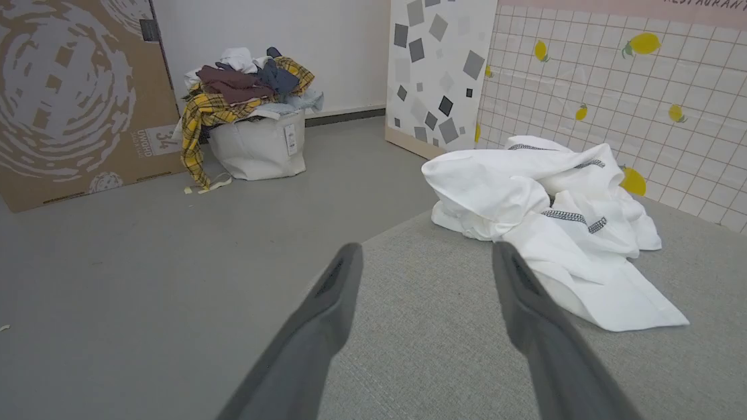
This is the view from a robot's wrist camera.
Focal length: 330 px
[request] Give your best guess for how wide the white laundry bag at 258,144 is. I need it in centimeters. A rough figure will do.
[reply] 33
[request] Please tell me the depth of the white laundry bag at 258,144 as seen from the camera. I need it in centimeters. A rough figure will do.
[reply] 119
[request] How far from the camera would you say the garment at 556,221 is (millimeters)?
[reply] 327
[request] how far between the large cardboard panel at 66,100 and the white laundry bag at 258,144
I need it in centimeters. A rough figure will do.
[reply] 57
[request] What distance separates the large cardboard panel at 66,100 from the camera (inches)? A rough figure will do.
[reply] 38
